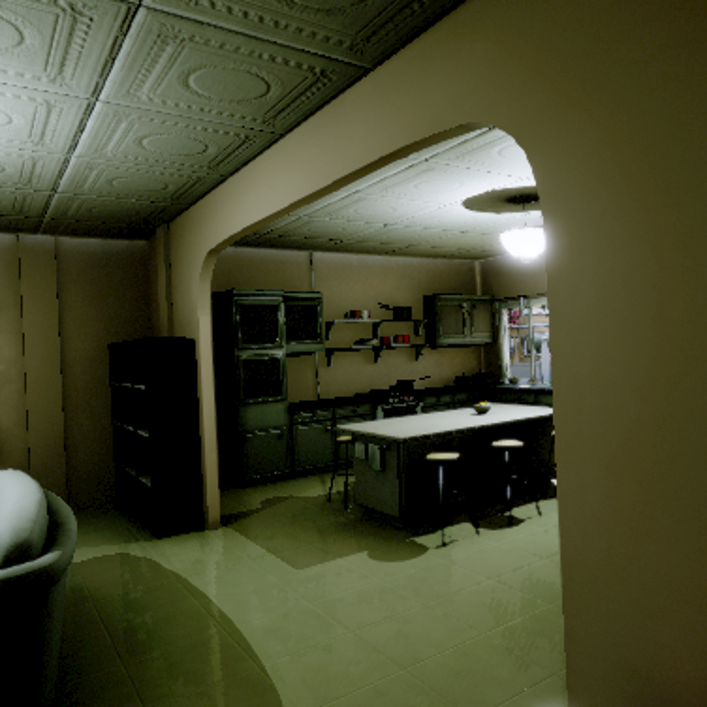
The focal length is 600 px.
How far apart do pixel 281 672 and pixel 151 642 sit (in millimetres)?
873

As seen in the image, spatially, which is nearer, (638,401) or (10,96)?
(638,401)

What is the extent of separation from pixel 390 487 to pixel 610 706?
3.24m

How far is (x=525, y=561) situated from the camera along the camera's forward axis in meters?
4.00

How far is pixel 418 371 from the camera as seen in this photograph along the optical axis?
349 inches

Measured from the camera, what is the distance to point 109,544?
534cm

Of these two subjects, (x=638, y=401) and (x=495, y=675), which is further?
(x=495, y=675)

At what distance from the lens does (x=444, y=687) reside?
264cm

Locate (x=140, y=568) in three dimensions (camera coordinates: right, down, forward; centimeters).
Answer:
(-149, 155, 465)

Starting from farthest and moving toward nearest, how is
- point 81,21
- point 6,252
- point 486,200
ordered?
point 6,252, point 486,200, point 81,21

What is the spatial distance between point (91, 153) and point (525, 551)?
12.8ft

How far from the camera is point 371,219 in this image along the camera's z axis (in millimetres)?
6081

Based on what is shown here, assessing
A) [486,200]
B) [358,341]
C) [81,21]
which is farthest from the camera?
[358,341]

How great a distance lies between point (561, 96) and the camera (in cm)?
185

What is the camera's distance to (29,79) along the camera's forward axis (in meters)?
2.98

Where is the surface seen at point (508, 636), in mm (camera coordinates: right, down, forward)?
(803, 1445, 3012)

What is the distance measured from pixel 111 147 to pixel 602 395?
3375 mm

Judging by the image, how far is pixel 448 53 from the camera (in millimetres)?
2333

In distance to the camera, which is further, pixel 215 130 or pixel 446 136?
pixel 215 130

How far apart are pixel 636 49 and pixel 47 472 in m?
6.60

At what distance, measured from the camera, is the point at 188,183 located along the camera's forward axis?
4.72 metres

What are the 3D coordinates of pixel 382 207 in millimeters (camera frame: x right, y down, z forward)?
(298, -1360, 5597)

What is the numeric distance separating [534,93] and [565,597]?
1.70 meters
